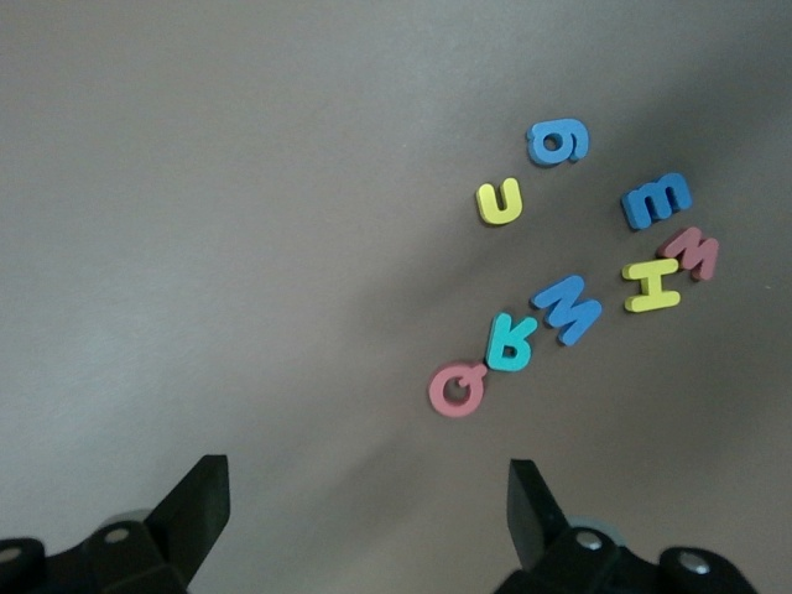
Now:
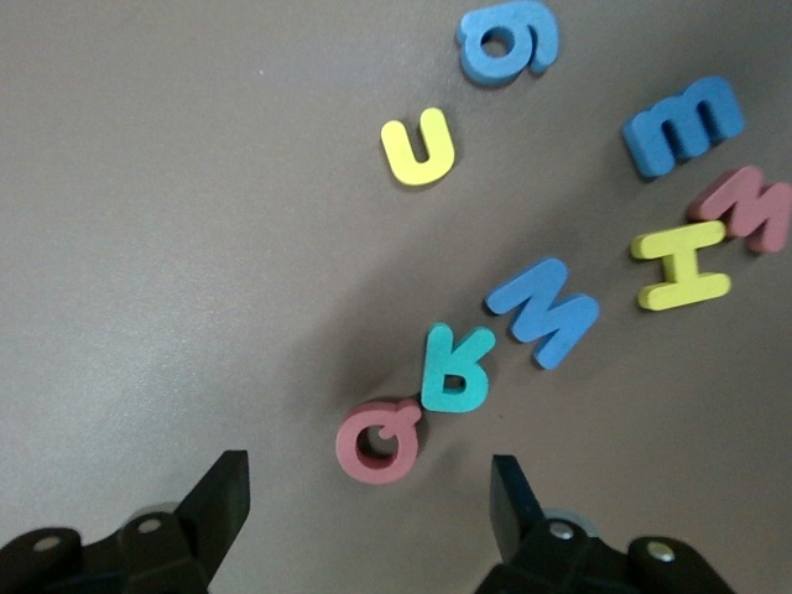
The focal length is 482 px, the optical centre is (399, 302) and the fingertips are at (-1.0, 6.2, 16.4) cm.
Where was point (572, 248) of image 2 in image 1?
[587, 269]
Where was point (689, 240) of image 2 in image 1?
[657, 269]
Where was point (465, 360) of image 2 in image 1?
[518, 337]
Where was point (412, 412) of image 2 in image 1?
[481, 369]
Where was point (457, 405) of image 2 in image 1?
[510, 366]
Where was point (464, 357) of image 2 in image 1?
[517, 335]
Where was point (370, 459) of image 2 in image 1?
[450, 400]
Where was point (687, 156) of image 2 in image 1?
[658, 218]
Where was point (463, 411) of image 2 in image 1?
[513, 370]
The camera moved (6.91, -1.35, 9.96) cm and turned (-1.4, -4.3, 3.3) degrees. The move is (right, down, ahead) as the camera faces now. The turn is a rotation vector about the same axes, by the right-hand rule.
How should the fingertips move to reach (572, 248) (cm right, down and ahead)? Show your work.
Same point in image 1: (587, 269)
Lens distortion: small
Without the rotation = (587, 269) rotated by (1.4, 4.3, -3.3) degrees = (628, 244)
Shift in x = 628 - 572 = 56 px
Pixels from centre = 628 - 399 = 229 px
Depth = (focal length * move right - pixels from centre * move ahead) / shift = (482 * 6.91 - 229 * 9.96) / 56 = (3330.62 - 2280.84) / 56 = 1049.78 / 56 = 18.7 cm
Right of the camera = (x - centre x) * depth / focal length = (572 - 399) * 18.7 / 482 = 6.7 cm
Down from the camera = (y - centre y) * depth / focal length = (248 - 302) * 18.7 / 482 = -2.1 cm
Offset = (right, down, depth) - fingertips = (6.7, -2.1, 18.7) - (-1.0, 6.2, 16.4) = (7.7, -8.3, 2.3) cm
Between the fingers? no
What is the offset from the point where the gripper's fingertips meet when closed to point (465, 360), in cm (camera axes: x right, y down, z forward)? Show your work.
Same point in image 1: (518, 337)
Lens distortion: small
Without the rotation = (518, 337) rotated by (1.4, 4.3, -3.3) degrees = (559, 318)
Shift in x = 559 - 465 = 94 px
Pixels from centre = 559 - 399 = 160 px
Depth = (focal length * move right - pixels from centre * move ahead) / shift = (482 * 6.91 - 160 * 9.96) / 94 = (3330.62 - 1593.6) / 94 = 1737.02 / 94 = 18.5 cm
Right of the camera = (x - centre x) * depth / focal length = (465 - 399) * 18.5 / 482 = 2.5 cm
Down from the camera = (y - centre y) * depth / focal length = (360 - 302) * 18.5 / 482 = 2.2 cm
Offset = (right, down, depth) - fingertips = (2.5, 2.2, 18.5) - (-1.0, 6.2, 16.4) = (3.5, -4.0, 2.1) cm
Between the fingers? no
